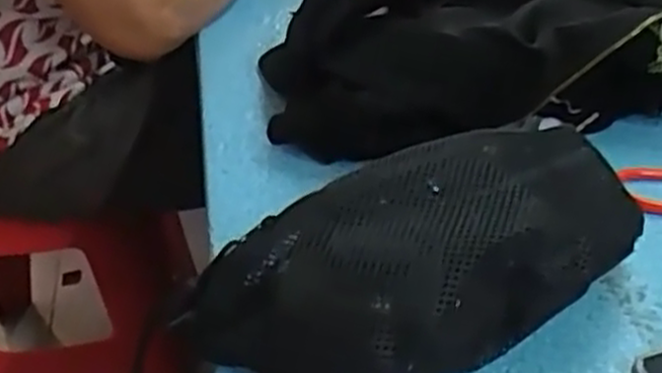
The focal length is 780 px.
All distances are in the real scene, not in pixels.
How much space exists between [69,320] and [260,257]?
1.146 metres

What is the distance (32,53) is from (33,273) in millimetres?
745

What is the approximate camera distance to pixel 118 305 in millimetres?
1001

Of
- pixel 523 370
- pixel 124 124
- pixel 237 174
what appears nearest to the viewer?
pixel 523 370

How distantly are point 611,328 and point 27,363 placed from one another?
2.764ft

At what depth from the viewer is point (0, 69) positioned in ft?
2.509

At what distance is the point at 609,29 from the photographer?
539mm

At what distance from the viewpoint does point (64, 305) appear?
4.773 feet

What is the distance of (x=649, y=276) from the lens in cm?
47.3

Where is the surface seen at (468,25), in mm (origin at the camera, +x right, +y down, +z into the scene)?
(103, -121, 579)

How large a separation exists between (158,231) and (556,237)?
527mm

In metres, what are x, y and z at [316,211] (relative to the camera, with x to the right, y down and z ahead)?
(-0.007, 0.013, 0.404)

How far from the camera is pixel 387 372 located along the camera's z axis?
0.368 metres

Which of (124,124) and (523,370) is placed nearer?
(523,370)

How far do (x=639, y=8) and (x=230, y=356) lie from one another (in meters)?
0.377

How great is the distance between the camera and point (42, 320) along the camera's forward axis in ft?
4.621

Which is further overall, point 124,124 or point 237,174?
point 124,124

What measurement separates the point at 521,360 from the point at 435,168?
0.116m

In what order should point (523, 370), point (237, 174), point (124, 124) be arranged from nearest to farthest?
point (523, 370) → point (237, 174) → point (124, 124)

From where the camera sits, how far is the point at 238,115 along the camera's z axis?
61.9 cm

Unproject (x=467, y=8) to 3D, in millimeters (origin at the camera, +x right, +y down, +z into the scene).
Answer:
(104, -135, 586)

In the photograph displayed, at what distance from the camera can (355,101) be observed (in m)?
0.551
